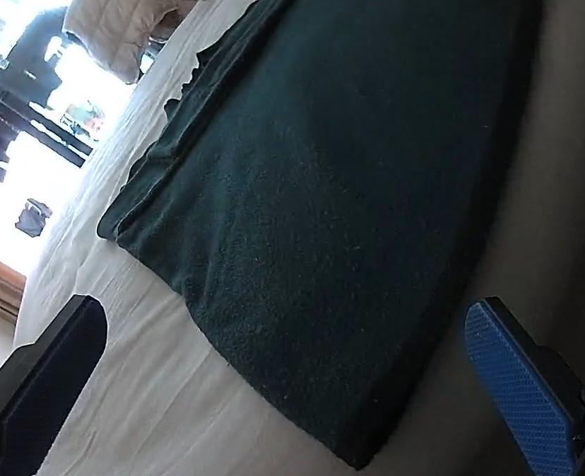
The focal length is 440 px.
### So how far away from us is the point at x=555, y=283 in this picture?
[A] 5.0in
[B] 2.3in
A

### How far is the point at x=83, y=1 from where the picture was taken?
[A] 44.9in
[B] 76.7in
B

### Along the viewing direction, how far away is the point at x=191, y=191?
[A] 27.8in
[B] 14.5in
B

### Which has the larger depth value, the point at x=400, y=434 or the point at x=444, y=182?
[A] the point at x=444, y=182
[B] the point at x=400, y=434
A

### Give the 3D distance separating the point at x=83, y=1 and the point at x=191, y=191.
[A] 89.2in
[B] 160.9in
A

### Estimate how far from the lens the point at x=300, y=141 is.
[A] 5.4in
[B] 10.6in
B

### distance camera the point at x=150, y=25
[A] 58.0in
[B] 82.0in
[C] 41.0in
B

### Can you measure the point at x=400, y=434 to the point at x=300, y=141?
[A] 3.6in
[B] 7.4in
B

